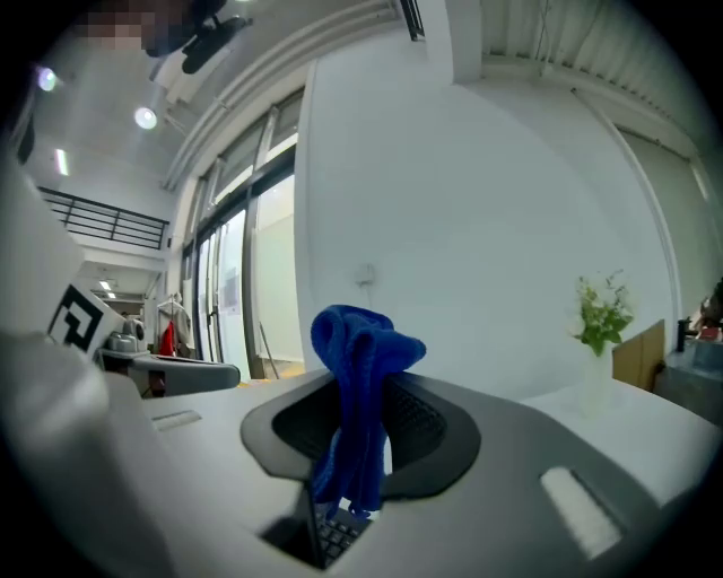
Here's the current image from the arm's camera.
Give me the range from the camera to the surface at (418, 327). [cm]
63.2 centimetres

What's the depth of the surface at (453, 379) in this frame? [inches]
21.8 inches

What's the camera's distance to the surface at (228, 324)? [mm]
1674 millimetres

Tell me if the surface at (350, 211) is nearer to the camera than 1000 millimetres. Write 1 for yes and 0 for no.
1

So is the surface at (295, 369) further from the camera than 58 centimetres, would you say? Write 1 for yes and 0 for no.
1

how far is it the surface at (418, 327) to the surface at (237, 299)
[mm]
1881 millimetres

